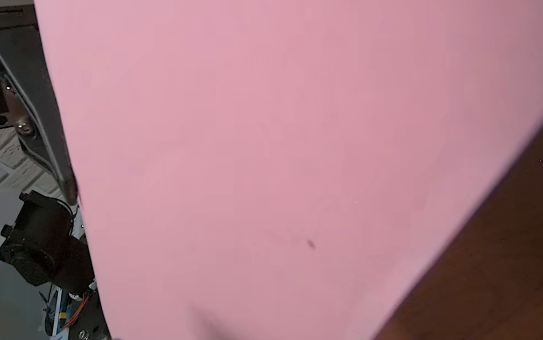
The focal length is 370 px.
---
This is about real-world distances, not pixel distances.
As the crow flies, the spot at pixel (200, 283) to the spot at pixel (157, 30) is 2 inches.
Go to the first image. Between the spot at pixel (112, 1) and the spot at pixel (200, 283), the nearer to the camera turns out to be the spot at pixel (112, 1).
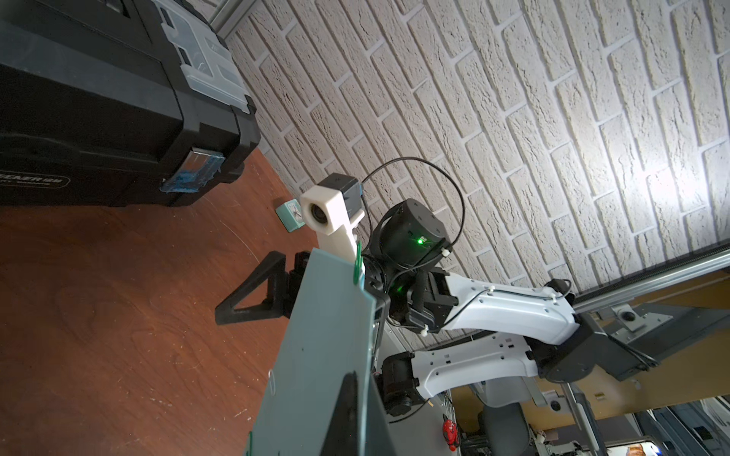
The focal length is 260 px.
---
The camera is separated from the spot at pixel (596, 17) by 18 inches.
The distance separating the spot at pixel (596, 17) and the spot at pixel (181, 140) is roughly 28 inches.
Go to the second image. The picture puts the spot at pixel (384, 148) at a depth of 25 inches.
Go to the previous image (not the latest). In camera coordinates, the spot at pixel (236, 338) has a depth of 4 inches.
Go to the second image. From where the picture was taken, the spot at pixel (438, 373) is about 18 inches away.
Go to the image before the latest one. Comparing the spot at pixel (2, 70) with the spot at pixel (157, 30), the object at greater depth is the spot at pixel (2, 70).
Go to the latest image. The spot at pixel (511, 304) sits 14 inches from the camera.
